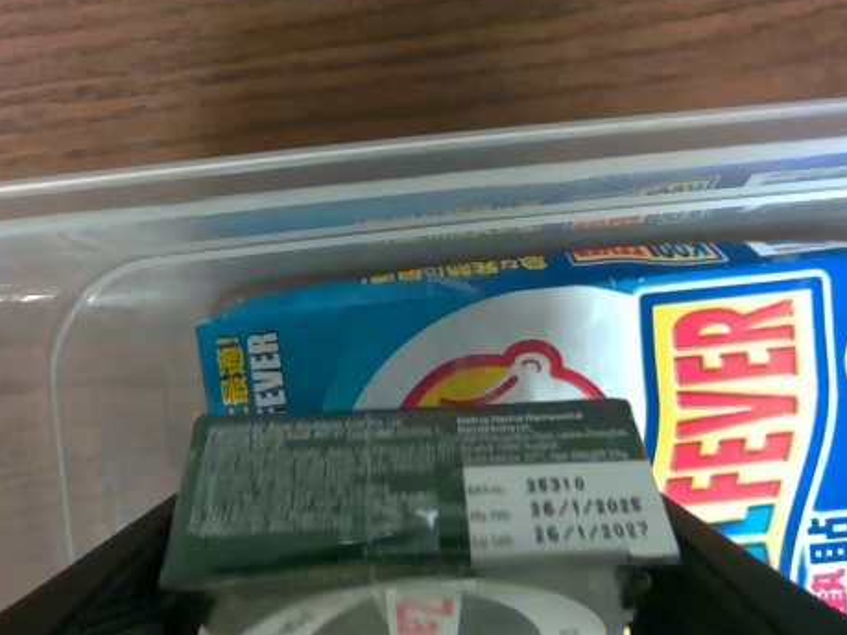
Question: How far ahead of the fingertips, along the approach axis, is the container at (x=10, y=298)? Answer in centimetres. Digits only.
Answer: 6.9

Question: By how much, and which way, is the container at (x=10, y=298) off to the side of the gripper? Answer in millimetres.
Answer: left: 102

